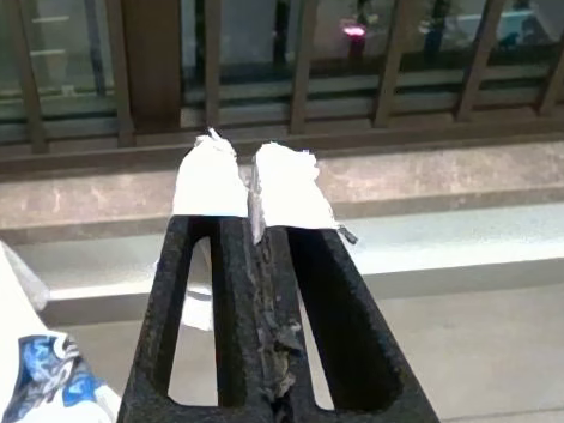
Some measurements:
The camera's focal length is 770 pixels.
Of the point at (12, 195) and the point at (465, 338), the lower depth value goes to the point at (12, 195).
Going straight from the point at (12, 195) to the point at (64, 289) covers 7.9 inches.
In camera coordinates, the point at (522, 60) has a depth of 47.2 inches.
